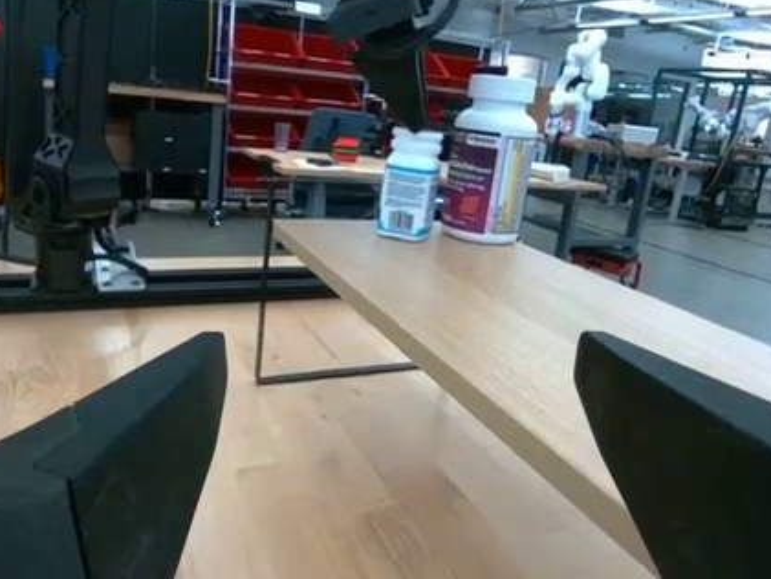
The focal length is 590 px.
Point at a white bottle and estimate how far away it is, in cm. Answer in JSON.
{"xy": [411, 165], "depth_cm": 43.3}
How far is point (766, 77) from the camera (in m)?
4.76
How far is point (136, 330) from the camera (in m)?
0.59
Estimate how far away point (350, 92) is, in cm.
425.7
